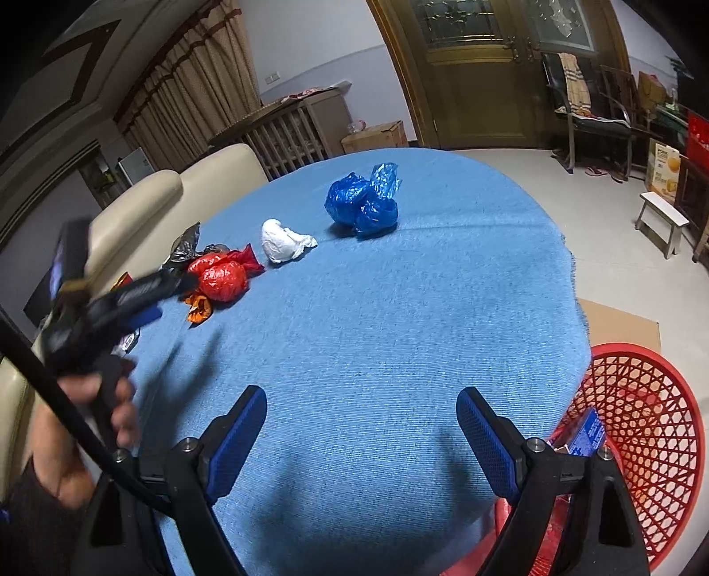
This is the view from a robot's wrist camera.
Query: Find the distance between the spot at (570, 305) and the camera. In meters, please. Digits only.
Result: 0.174
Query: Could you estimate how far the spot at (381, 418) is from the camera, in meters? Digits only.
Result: 0.170
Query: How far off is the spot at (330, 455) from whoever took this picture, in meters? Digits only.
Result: 0.163
